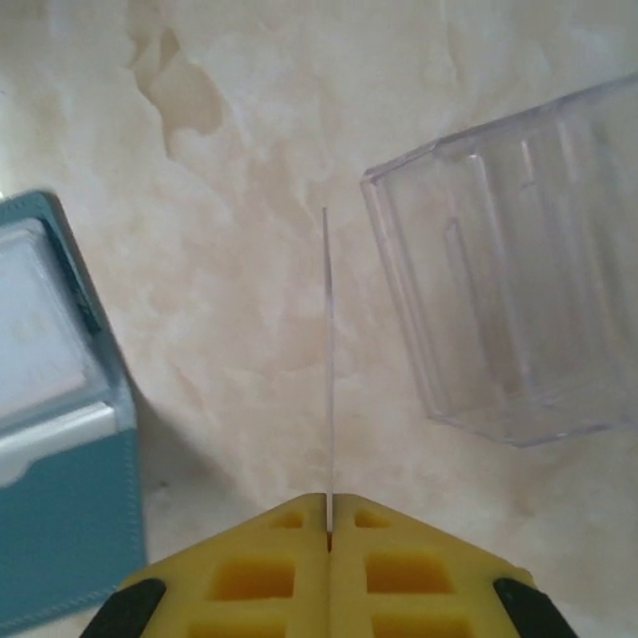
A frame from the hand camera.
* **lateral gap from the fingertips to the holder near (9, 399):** Left 11.9 centimetres
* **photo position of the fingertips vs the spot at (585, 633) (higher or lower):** Higher
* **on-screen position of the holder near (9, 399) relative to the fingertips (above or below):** Above
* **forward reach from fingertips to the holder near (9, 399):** 9.4 centimetres
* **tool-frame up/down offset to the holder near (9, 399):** Down 3.7 centimetres
